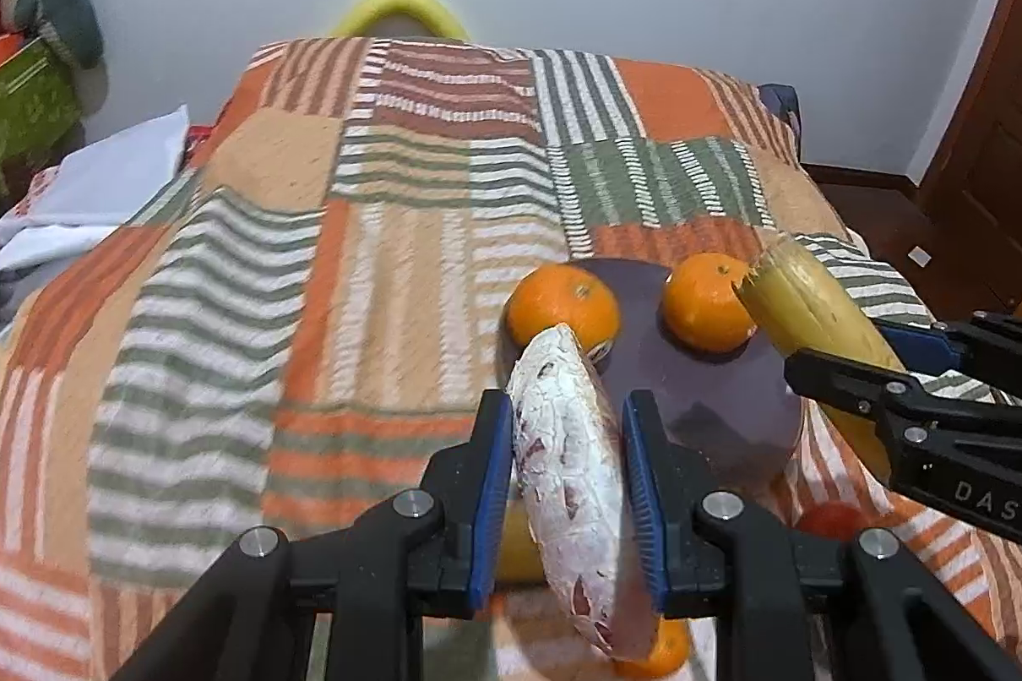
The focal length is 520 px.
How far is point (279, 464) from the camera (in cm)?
21.9
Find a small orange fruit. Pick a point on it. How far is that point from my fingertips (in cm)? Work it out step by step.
Where the fingertips would meet: at (571, 410), depth ≈ 13.1 cm
Small orange fruit: at (703, 311), depth ≈ 31.4 cm
Forward = object depth - fingertip depth = 31.4 - 13.1 = 18.3 cm
Right of the fingertips ≈ 8.2 cm
Down from the fingertips ≈ -1.2 cm
Total distance = √(forward² + right² + down²) = √(18.3² + 8.2² + (-1.2)²) = 20.1 cm
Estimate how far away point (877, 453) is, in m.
0.157
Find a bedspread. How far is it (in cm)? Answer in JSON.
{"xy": [272, 349], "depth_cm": 26.6}
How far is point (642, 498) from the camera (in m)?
0.085
